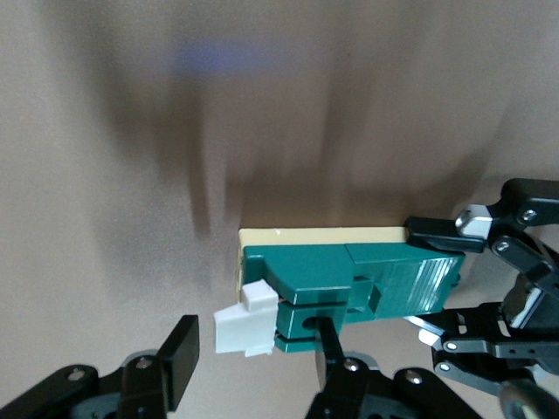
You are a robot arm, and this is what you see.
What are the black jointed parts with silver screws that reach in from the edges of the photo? Robot gripper fingers
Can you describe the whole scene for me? A teal, blocky object with a cream-coloured backing and a white piece at one end sits against a plain greyish-beige surface. Black mechanical parts surround it from below and from the right. Soft shadows fall across the surface, and there is a faint bluish glow near the top.
between the surface at x=535, y=140 and the surface at x=471, y=276 which is further from camera surface at x=471, y=276
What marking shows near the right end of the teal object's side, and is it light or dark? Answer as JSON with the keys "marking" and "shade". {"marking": "streaks", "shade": "light"}
Is the distance from the camera to the surface at x=132, y=366 greater than the distance to the spot at x=243, y=330? No
